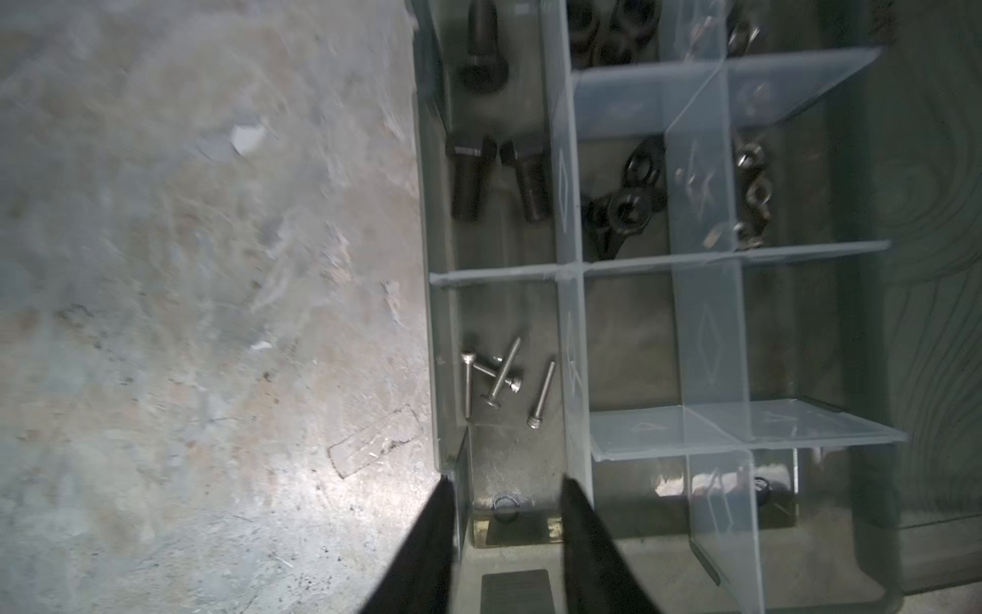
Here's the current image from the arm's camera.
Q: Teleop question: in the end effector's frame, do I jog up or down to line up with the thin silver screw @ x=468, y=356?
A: Down
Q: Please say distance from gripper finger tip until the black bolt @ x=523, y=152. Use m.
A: Approximately 0.145 m
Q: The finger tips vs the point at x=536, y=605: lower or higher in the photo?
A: Higher
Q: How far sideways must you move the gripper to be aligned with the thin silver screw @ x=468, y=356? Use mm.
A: 16 mm to the left
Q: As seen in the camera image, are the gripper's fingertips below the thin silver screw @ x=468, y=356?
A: Yes
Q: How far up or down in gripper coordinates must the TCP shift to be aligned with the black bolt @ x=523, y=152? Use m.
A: 0.074 m up
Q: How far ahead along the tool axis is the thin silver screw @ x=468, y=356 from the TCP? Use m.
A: Approximately 0.096 m
